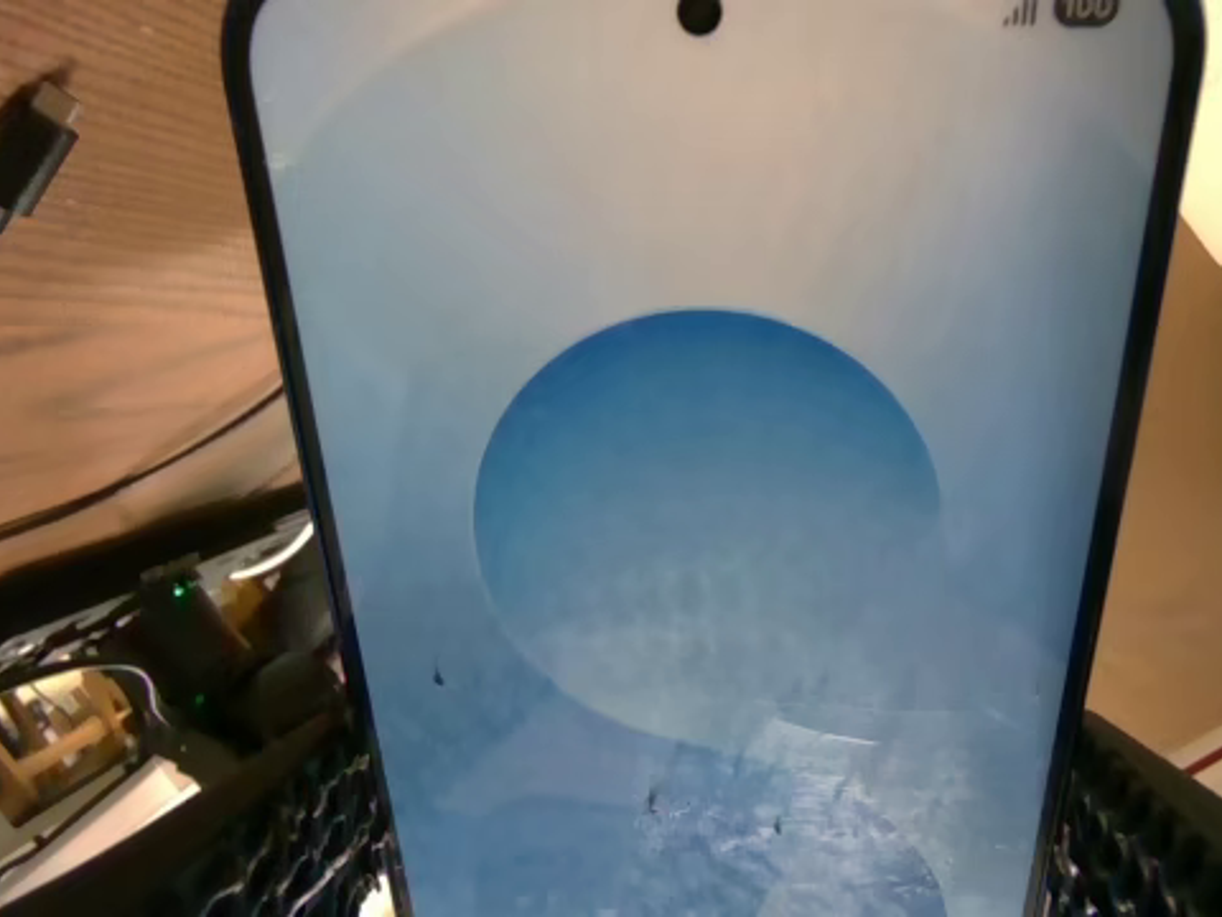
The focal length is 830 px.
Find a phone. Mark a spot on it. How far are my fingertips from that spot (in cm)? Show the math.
Where the fingertips would meet: at (708, 752), depth ≈ 9.5 cm
Phone: at (714, 255), depth ≈ 6.7 cm
Ahead = object depth − fingertip depth = 6.7 − 9.5 = -2.8 cm
Right of the fingertips ≈ 0.1 cm
Down from the fingertips ≈ -5.0 cm
Straight-line distance = √(ahead² + right² + down²) = √((-2.8)² + 0.1² + (-5.0)²) = 5.7 cm
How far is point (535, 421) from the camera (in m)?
0.073
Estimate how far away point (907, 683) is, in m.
0.081
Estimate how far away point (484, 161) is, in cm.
6.5
